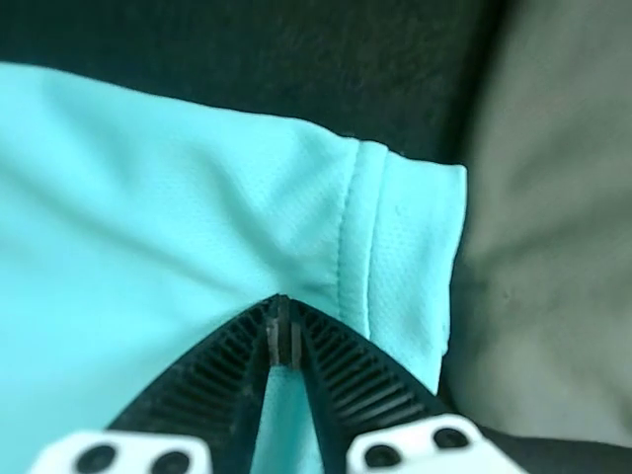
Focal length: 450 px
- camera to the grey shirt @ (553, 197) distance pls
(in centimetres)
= 13.2
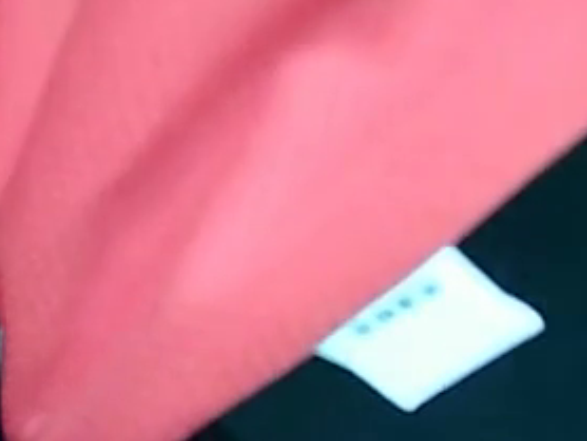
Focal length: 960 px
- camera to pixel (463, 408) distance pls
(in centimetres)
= 17.0
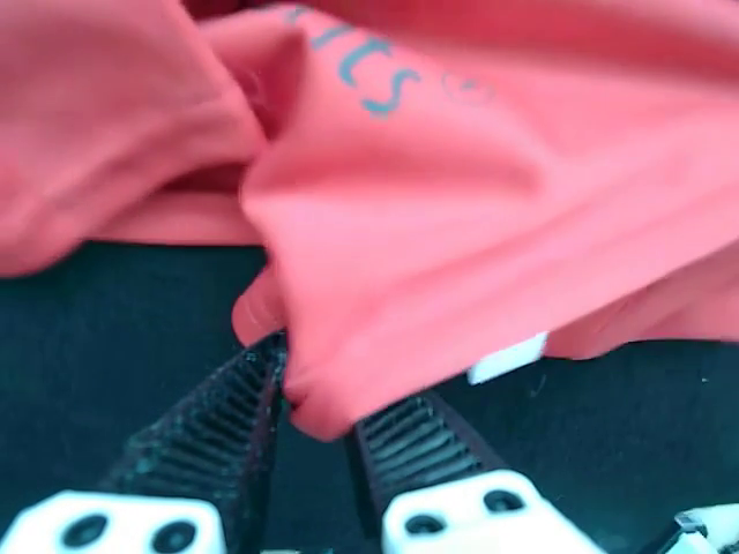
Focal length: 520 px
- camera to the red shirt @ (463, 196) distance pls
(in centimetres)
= 13.0
